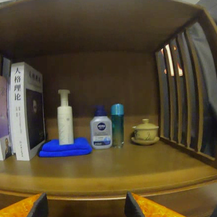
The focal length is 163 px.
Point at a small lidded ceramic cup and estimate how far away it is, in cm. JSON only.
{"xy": [145, 132], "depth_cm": 44.8}
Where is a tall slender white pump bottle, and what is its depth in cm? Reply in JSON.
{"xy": [64, 117], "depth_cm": 44.7}
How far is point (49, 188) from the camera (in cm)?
23.1
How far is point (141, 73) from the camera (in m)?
0.517
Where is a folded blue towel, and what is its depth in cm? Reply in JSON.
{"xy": [65, 148], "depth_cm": 39.7}
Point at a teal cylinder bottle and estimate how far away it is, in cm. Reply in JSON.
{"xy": [118, 124], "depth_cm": 44.9}
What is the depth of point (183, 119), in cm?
38.7
